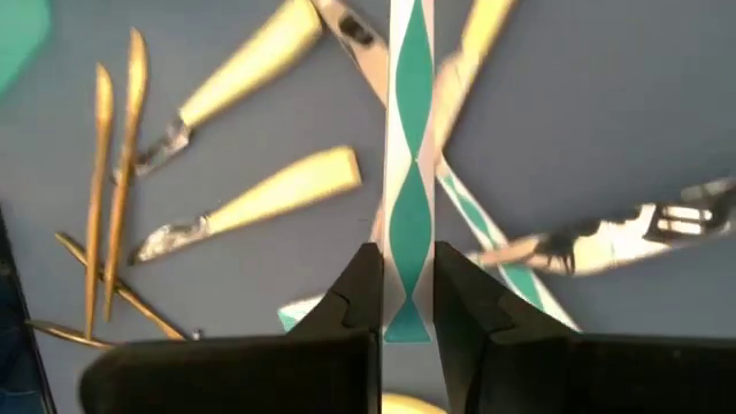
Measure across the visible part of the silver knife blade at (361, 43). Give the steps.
Physical span ≈ 1.6 cm
Opposite edges: (348, 53), (376, 33)
Apparent span = √((376 − 348)² + (53 − 33)²) = 34 px
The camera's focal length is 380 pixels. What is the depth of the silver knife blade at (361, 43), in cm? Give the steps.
Depth = focal length × physical span ÷ apparent span = 380 × 1.6 ÷ 34 = 17.9 cm
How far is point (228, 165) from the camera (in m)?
0.23
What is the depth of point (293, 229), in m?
0.21
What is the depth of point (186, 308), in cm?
26.4
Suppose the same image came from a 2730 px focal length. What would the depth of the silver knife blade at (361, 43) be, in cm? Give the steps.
Depth = focal length × physical span ÷ apparent span = 2730 × 1.6 ÷ 34 = 128.5 cm
